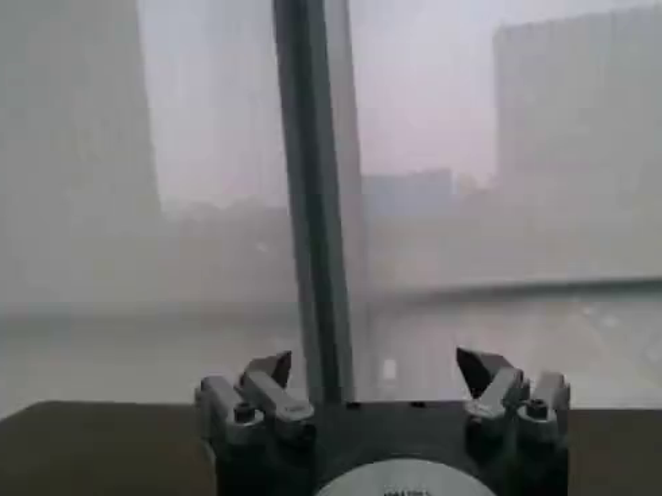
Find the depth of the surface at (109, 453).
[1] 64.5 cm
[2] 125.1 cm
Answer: [1]
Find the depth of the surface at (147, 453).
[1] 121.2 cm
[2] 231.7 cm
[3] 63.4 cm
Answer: [3]
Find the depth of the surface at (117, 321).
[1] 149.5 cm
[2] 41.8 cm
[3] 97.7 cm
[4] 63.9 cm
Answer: [3]
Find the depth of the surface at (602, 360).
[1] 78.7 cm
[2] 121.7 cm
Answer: [1]
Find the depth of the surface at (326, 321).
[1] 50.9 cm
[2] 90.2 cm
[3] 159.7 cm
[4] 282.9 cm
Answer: [2]
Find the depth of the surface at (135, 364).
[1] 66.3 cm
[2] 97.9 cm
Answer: [2]
